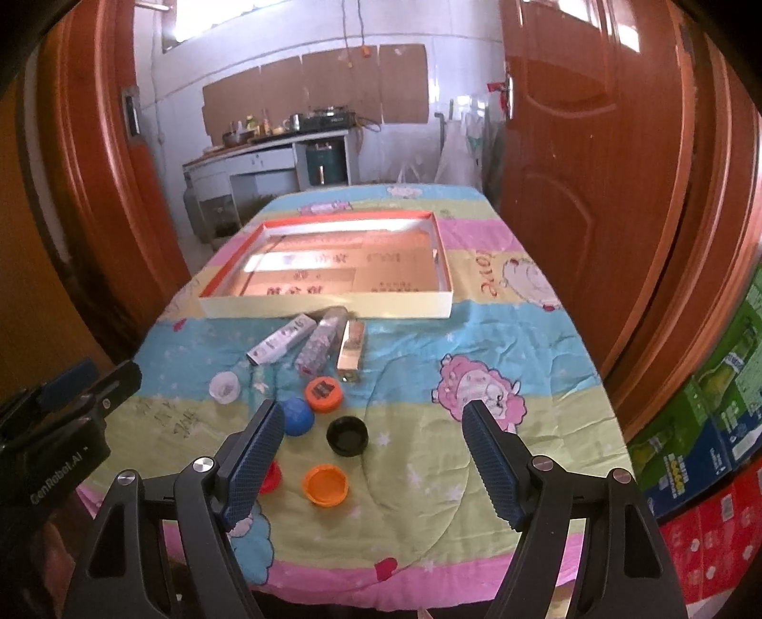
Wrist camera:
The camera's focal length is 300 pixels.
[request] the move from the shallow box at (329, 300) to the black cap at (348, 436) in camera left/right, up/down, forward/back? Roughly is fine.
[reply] 0.03 m right, 0.11 m down, 0.09 m back.
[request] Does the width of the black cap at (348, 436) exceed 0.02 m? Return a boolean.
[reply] True
